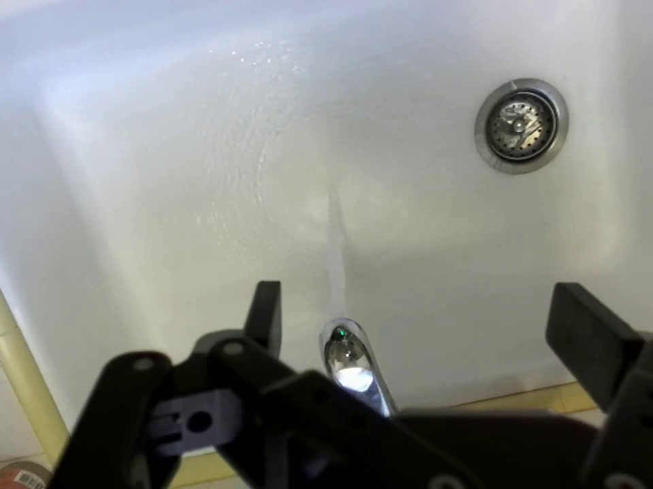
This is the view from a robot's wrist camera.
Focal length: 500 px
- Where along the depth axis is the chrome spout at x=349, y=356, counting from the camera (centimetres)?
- About 27.1 centimeters.
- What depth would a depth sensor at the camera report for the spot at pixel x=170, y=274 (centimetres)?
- About 65.5 centimeters.
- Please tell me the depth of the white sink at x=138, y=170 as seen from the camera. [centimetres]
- About 61.2 centimeters.
